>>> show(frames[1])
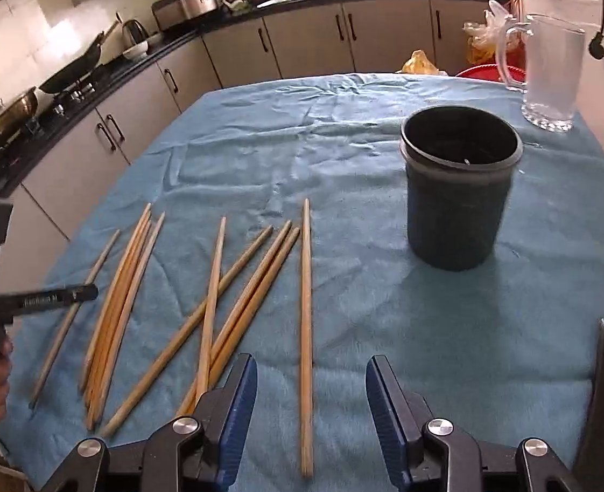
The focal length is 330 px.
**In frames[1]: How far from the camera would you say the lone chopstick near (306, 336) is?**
approx. 22.2 cm

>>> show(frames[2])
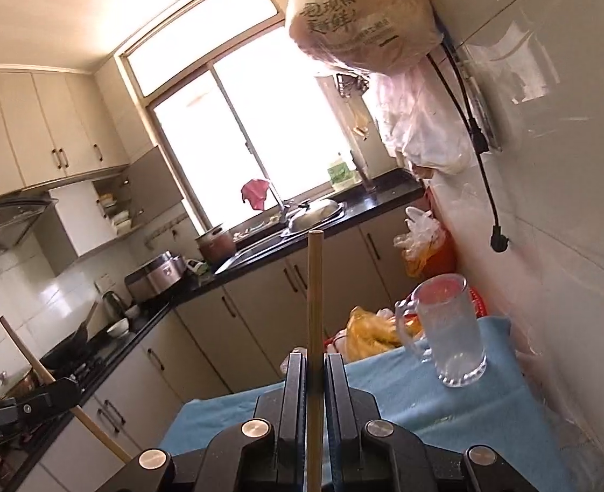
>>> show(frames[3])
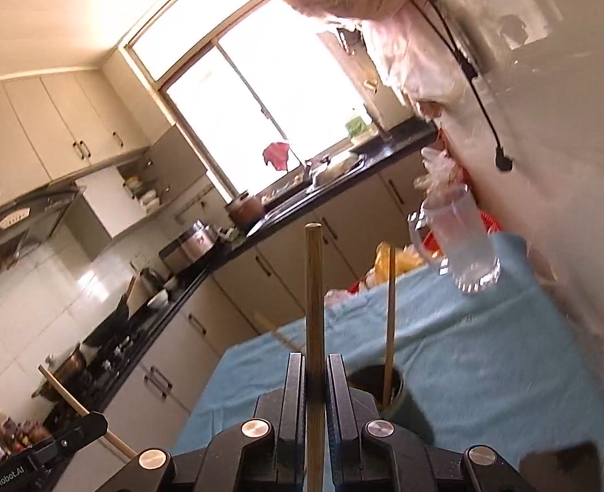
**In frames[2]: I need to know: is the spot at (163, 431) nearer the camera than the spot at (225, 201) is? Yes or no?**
yes

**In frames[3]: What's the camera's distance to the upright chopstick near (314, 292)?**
approx. 11.1 cm

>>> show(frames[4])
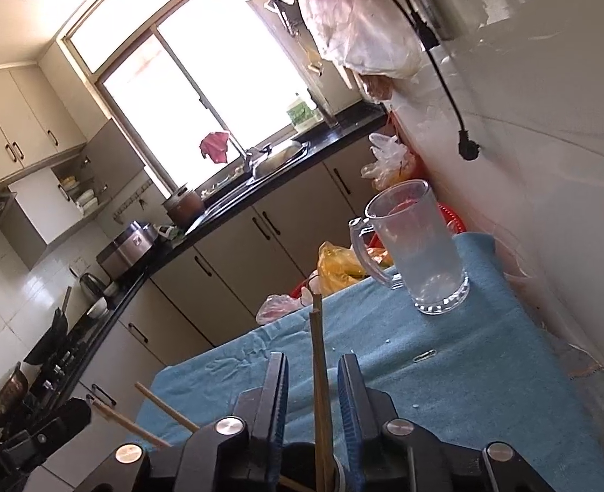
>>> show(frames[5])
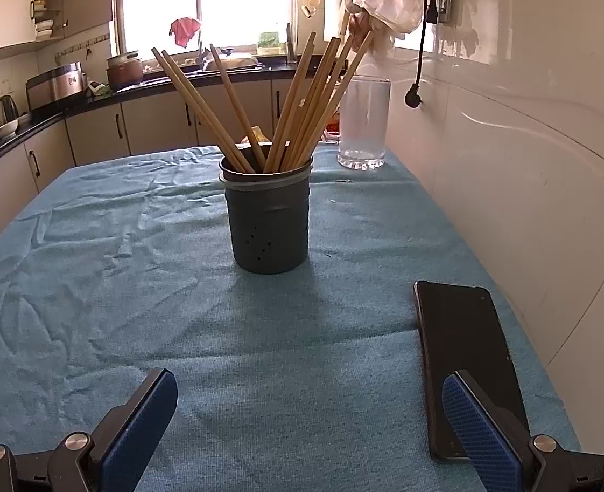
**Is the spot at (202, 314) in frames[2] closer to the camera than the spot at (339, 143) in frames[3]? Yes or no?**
yes

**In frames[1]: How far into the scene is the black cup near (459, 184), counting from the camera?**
approx. 17.3 cm

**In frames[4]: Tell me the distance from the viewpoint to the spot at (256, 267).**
approx. 161.5 cm

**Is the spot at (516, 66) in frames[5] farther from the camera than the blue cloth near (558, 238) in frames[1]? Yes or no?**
yes

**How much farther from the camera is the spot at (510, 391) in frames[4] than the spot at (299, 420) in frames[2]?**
15.7 cm

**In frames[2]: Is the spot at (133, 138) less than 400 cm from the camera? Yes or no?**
yes

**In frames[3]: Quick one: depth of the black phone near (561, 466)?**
approx. 16.7 cm

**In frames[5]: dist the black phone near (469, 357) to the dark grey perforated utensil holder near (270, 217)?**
approx. 19.5 cm

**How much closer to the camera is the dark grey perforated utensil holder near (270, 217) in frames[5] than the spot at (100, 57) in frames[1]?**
107.4 cm

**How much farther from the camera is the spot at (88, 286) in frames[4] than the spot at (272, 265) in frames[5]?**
139.1 cm

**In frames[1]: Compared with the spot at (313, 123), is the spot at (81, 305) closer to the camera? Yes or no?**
yes

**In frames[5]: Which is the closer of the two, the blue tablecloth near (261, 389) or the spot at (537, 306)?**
the blue tablecloth near (261, 389)

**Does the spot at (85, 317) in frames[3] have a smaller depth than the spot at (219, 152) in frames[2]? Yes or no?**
yes

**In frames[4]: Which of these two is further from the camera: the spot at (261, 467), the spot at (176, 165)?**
the spot at (176, 165)

